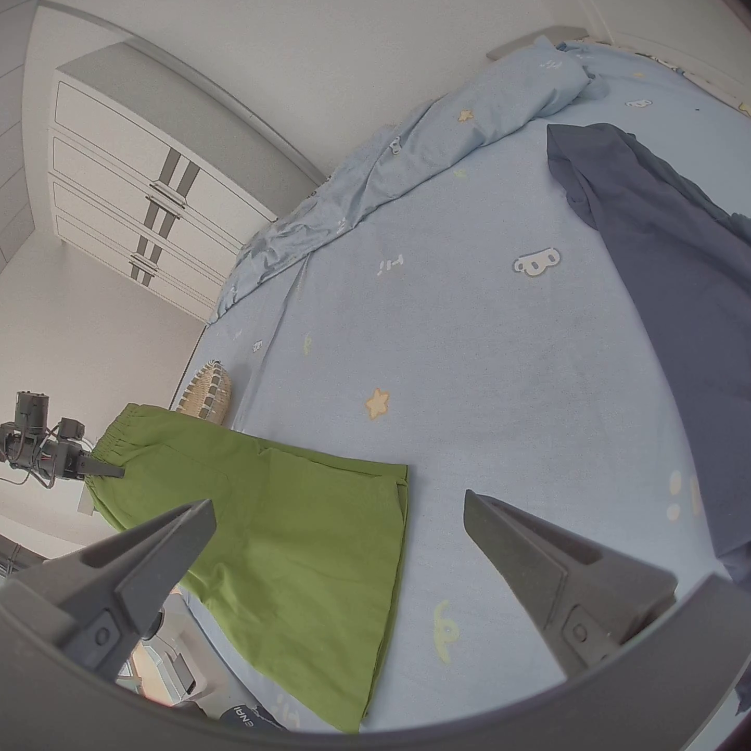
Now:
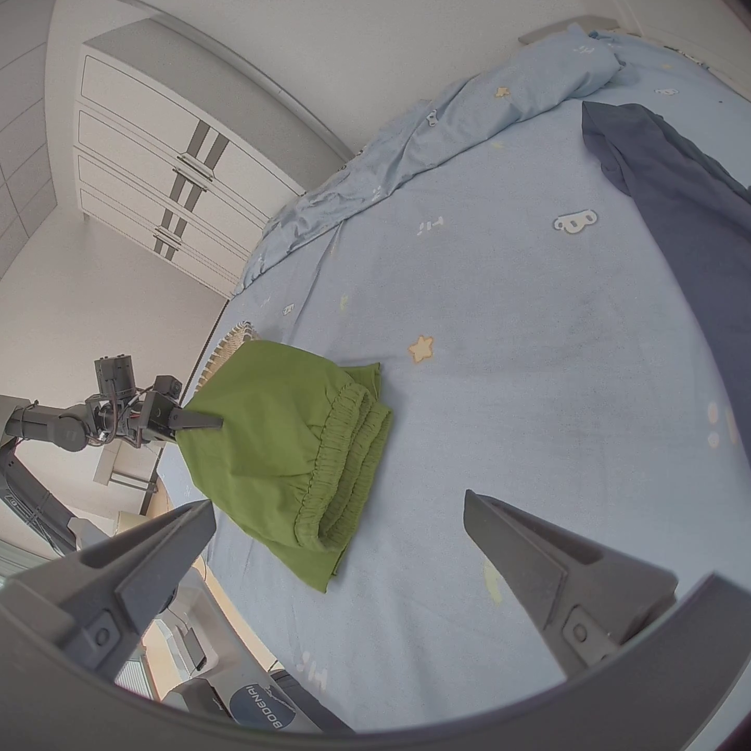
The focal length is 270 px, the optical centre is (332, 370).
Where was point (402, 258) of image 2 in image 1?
[362, 300]
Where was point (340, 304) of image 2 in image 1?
[303, 346]
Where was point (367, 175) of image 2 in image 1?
[332, 206]
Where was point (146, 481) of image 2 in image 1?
hidden
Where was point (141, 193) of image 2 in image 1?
[116, 220]
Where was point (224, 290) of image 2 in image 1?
[203, 315]
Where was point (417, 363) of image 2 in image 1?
[372, 419]
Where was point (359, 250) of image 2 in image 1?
[323, 287]
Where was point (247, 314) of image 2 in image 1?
[220, 346]
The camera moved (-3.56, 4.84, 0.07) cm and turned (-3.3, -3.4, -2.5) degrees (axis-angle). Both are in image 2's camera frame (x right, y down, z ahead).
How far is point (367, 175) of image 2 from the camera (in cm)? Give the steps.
Match in image 1: (332, 206)
Lens distortion: too large to triangulate
Depth by eye ~ 60.0 cm
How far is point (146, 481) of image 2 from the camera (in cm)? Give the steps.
Match in image 1: hidden, so can't triangulate
Depth by eye ~ 288.2 cm
